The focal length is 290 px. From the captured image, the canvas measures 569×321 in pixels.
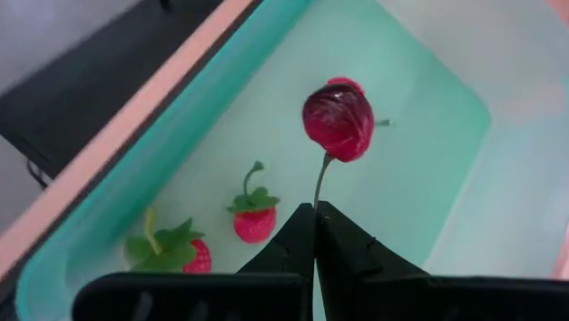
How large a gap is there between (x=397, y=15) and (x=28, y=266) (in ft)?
0.800

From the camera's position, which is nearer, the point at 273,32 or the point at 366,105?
the point at 366,105

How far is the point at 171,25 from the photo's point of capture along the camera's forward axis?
1.634 ft

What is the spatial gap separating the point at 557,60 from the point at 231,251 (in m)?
0.234

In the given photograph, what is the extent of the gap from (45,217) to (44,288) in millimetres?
49

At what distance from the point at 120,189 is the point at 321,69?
0.138 metres

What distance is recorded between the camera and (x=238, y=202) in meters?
0.165

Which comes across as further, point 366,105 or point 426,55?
point 426,55

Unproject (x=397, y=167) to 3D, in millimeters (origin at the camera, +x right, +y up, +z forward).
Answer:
(77, -5, 201)

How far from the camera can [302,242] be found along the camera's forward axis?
7.2 cm

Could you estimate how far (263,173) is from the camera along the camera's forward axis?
0.173 m

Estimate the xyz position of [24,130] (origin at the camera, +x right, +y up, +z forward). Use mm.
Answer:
(-378, 44, 427)

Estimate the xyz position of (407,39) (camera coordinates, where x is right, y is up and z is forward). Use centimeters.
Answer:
(9.1, 8.9, 21.5)

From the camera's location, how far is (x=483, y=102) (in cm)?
23.1

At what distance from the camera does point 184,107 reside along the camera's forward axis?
0.409ft

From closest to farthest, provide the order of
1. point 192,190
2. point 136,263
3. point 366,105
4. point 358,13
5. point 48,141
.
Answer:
point 366,105 < point 136,263 < point 192,190 < point 358,13 < point 48,141

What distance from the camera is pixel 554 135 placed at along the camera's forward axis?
192mm

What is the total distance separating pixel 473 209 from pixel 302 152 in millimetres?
141

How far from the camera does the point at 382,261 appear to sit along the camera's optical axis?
0.205ft

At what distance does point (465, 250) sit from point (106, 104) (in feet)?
1.659

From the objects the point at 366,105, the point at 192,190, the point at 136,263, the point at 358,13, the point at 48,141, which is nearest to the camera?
the point at 366,105

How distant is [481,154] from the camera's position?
225mm
